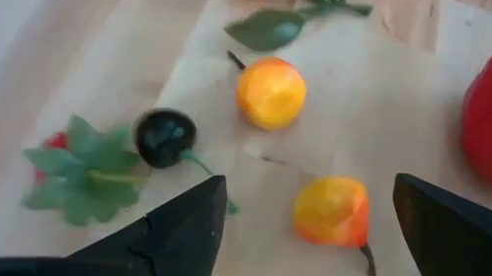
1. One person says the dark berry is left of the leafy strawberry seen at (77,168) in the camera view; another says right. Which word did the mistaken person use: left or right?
left
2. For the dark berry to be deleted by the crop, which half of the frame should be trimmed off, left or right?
left
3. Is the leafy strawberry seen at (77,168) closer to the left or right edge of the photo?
left
